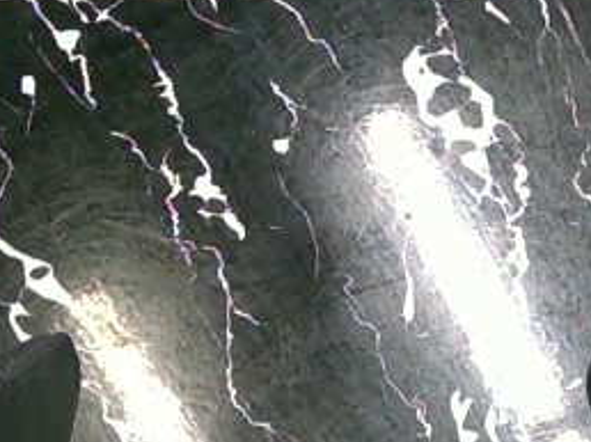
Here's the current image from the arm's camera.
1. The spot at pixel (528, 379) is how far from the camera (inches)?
~13.0 in
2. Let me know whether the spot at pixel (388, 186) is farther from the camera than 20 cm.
yes
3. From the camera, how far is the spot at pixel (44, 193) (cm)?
~32.0 cm
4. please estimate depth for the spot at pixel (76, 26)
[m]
~0.316 m
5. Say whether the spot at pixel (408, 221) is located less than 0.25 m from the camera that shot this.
no
